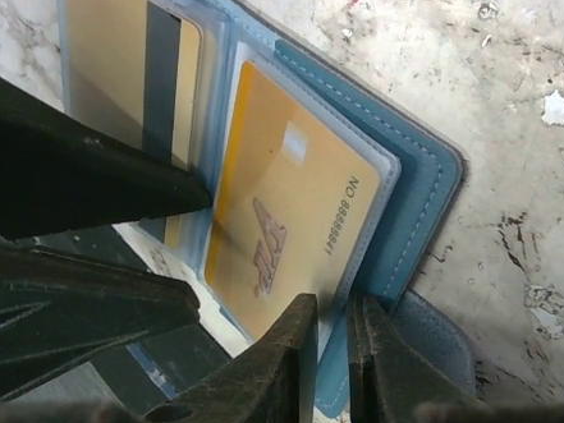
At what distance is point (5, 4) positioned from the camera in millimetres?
271

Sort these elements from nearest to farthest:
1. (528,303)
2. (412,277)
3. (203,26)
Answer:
(528,303)
(412,277)
(203,26)

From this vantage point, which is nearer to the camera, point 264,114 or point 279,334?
point 279,334

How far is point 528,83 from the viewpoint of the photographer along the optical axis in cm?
10.0

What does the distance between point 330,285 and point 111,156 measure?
7.6 centimetres

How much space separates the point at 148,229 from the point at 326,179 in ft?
0.347

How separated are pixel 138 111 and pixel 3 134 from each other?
0.136 feet

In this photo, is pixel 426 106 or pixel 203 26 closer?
pixel 426 106

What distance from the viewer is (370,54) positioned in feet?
0.414

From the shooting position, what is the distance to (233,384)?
8.6 cm

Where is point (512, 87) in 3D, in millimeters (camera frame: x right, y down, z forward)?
(44, -24, 103)

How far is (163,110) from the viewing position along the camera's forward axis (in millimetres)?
183

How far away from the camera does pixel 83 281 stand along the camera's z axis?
0.470 feet

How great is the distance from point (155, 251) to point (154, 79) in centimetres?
8.4

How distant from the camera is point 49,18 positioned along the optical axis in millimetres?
243

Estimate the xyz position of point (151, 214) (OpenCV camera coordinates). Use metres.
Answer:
(-0.041, 0.001, 0.187)

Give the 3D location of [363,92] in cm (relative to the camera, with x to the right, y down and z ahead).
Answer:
(1.9, -2.8, 12.9)

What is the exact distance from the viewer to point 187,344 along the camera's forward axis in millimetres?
251

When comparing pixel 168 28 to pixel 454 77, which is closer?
pixel 454 77

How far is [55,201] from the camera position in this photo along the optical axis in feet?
0.605

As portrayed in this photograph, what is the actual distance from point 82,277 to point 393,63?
9.1 cm

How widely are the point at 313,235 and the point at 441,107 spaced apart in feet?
0.173

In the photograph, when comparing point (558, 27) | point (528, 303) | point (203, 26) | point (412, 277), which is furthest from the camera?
point (203, 26)
